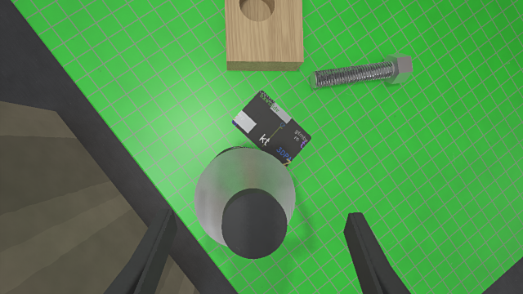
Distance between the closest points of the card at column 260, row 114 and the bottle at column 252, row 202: 0.6 cm
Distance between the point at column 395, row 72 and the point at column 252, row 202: 27.0 cm
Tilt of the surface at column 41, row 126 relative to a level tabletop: 90°
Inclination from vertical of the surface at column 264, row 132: 90°
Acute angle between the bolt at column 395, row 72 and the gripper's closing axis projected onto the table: 10°
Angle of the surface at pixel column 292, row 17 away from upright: 90°
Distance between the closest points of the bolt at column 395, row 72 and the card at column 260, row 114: 4.3 cm
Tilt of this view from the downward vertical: 8°
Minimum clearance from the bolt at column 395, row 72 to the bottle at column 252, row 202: 10.1 cm
